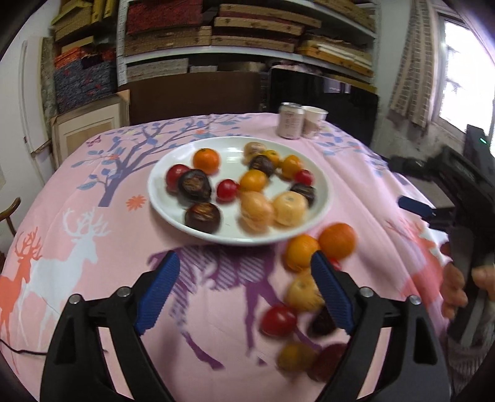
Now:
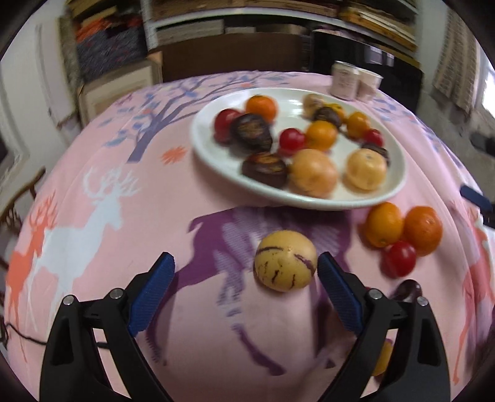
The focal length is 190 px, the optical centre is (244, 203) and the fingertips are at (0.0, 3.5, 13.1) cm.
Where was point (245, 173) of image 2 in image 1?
[186, 221]
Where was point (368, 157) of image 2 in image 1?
[289, 199]
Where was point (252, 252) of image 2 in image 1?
[194, 280]
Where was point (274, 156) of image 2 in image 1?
[210, 206]
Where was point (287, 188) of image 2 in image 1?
[220, 230]
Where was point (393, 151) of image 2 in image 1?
[321, 188]
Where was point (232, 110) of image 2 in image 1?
[181, 165]
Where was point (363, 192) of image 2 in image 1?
[284, 227]
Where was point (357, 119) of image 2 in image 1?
[290, 162]
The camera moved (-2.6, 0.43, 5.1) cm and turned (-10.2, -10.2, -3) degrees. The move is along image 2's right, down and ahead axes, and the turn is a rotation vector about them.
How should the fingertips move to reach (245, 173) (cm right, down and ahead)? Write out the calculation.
In image 1: (186, 221)
Lens distortion: too large to triangulate
Depth ≈ 14.9 cm
Right of the camera = (x - centre x) * depth / focal length = (245 - 244) * 14.9 / 190 = 0.1 cm
Down from the camera = (y - centre y) * depth / focal length = (173 - 203) * 14.9 / 190 = -2.4 cm
From the fingertips = (right, down, depth) - fingertips = (0.1, -2.4, 14.9) - (0.0, 3.5, 13.1) = (0.1, -5.9, 1.8) cm
Is that point where the fingertips would close? no
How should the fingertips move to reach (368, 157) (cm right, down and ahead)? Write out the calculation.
In image 1: (289, 199)
Lens distortion: too large to triangulate
Depth ≈ 14.3 cm
Right of the camera ≈ 11.3 cm
Down from the camera ≈ -4.2 cm
From the fingertips = (right, down, depth) - fingertips = (11.3, -4.2, 14.3) - (0.0, 3.5, 13.1) = (11.3, -7.7, 1.2) cm
Is that point where the fingertips would close? no
